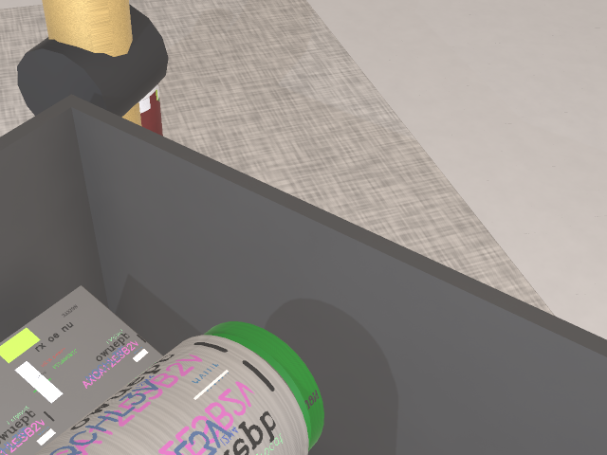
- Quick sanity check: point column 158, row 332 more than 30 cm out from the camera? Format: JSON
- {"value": true}
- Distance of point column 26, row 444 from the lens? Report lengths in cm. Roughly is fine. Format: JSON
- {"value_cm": 37}
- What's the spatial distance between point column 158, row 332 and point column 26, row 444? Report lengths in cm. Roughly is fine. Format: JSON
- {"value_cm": 16}
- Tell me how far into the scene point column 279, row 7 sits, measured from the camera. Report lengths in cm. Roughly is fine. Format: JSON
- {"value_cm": 100}
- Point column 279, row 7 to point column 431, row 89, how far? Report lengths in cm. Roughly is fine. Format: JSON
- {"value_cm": 126}
